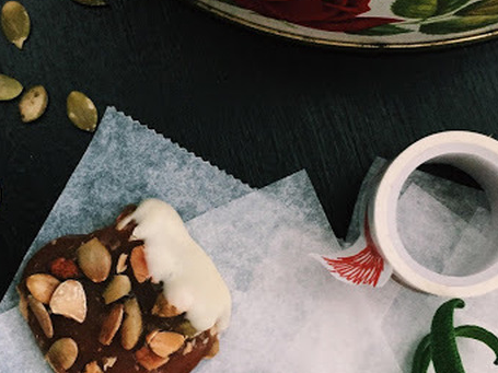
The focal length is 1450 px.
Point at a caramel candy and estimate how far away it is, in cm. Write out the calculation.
Position in the image: (124, 306)
Endpoints: (47, 357), (207, 256)
Span in pixels = √((207 − 47)² + (357 − 256)²) = 189 px
Physical span ≈ 5.0 cm
Depth = focal length × physical span ÷ span in pixels = 1450 × 5.0 ÷ 189 = 38.4 cm
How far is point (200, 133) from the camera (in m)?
0.397
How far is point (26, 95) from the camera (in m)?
0.396
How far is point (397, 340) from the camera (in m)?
0.399
